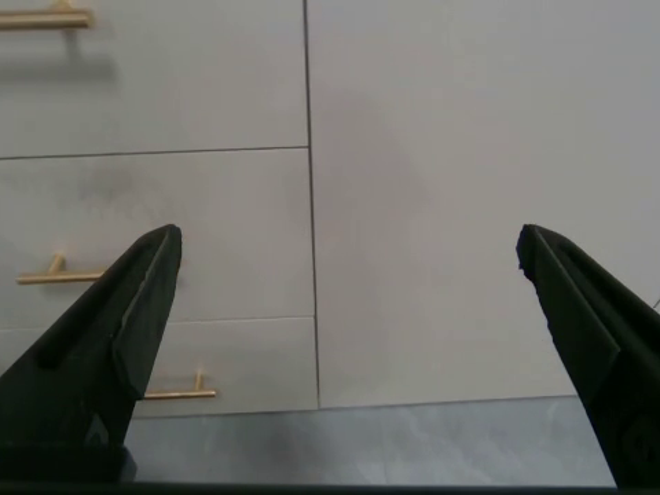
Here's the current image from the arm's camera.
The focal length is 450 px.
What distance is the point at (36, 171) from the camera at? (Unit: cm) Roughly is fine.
approximately 38 centimeters

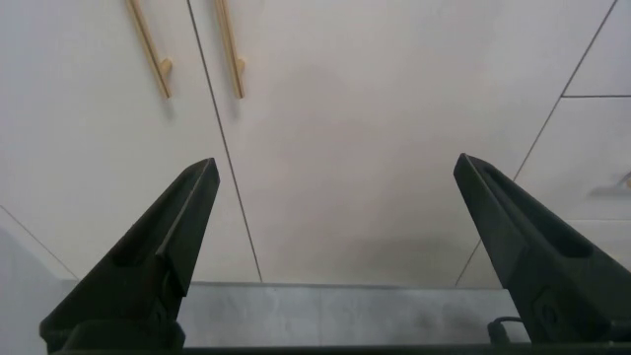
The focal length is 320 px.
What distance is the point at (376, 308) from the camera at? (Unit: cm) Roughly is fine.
approximately 76 centimeters

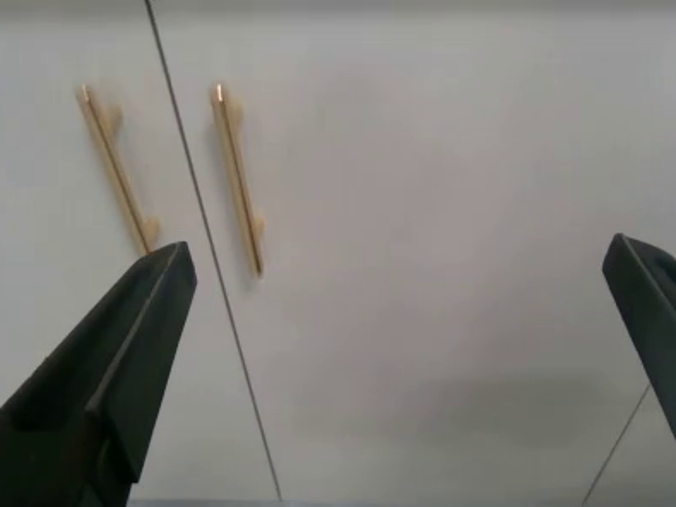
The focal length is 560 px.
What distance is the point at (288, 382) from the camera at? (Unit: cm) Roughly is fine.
approximately 57 centimeters

